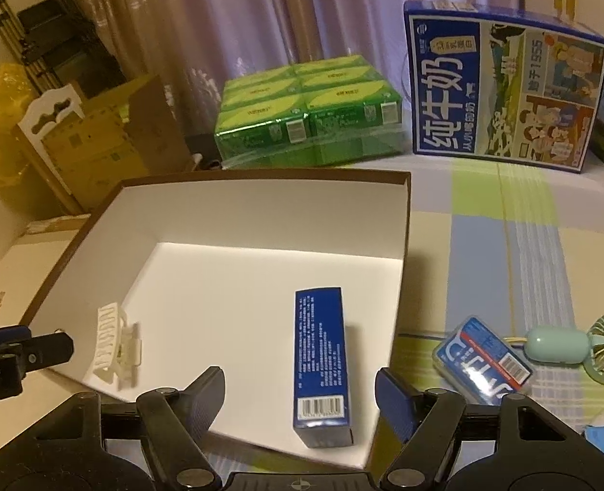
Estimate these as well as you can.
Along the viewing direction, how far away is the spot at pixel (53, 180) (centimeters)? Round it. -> Close to 109 centimeters.
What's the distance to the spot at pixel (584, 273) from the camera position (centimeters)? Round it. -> Maybe 32 centimeters.
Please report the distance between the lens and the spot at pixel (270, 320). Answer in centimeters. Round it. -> Somewhere near 37 centimeters.
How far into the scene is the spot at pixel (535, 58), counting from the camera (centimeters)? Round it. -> Approximately 35 centimeters.
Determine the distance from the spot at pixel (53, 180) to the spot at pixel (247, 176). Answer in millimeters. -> It comes to 1146 millimeters.
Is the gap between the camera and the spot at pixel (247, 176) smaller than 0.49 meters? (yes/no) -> yes
